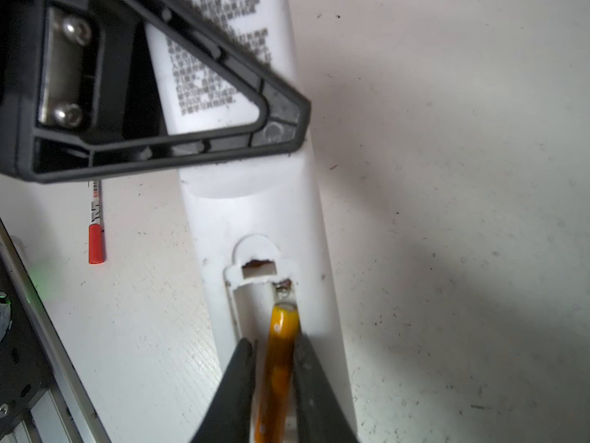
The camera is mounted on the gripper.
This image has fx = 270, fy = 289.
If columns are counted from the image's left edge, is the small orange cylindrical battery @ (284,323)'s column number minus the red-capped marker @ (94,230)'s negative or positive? positive
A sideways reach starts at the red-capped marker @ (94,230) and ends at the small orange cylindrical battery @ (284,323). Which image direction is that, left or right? right
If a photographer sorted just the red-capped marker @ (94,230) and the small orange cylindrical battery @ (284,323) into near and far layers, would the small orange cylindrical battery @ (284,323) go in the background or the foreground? the foreground
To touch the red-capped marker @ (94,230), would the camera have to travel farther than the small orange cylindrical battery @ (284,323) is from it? yes
